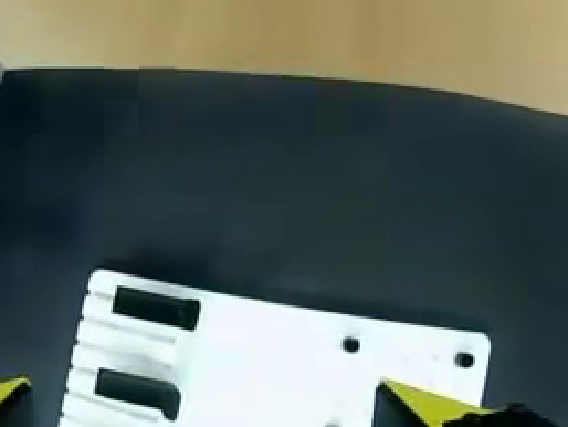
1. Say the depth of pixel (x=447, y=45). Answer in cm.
roughly 123.7 cm
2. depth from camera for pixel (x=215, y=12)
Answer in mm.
roughly 1354 mm
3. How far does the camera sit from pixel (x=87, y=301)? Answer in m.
roughly 0.329 m
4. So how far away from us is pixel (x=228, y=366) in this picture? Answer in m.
roughly 0.308 m
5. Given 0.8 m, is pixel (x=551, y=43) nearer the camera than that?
no
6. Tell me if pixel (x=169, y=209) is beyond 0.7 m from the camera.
no
